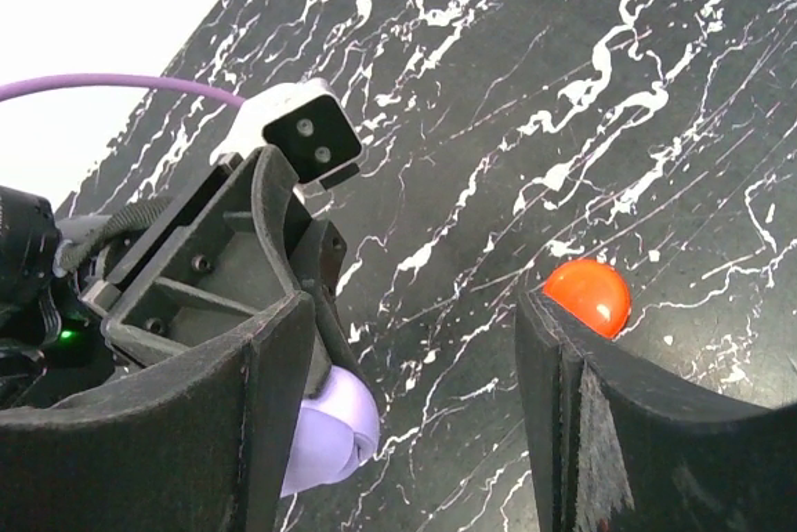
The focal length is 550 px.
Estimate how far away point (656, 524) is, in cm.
6.4
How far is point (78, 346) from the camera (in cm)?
27.6
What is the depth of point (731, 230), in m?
0.303
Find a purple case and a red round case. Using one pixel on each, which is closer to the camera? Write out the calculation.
Purple case: at (329, 430), depth ≈ 15.0 cm
Red round case: at (587, 295), depth ≈ 30.4 cm
Comparison: 15.0 < 30.4
Answer: purple case
